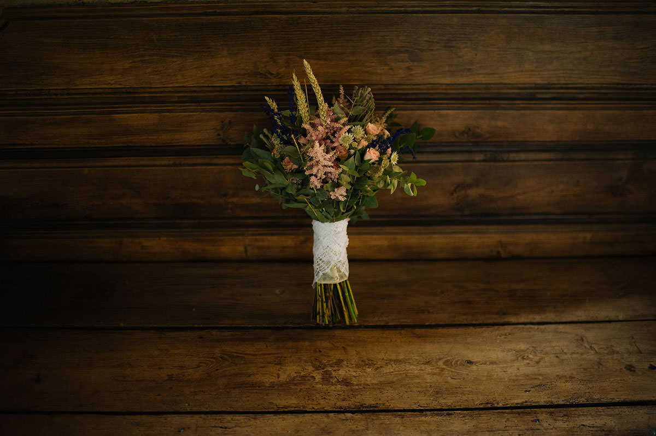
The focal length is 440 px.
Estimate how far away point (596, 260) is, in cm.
95.4
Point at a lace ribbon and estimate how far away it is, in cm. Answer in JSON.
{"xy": [330, 252], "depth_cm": 72.2}
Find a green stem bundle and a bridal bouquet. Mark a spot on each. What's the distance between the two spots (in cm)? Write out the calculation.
Green stem bundle: at (334, 304), depth: about 76.4 cm
Bridal bouquet: at (330, 174), depth: about 62.6 cm
Offset across the image: about 21.0 cm
Depth offset = 76.4 - 62.6 = 13.8 cm
Total distance = sqrt(offset across the image^2 + depth offset^2) = sqrt(21.0^2 + 13.8^2) = 25.1 cm
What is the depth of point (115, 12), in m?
0.806
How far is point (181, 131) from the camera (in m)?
0.865
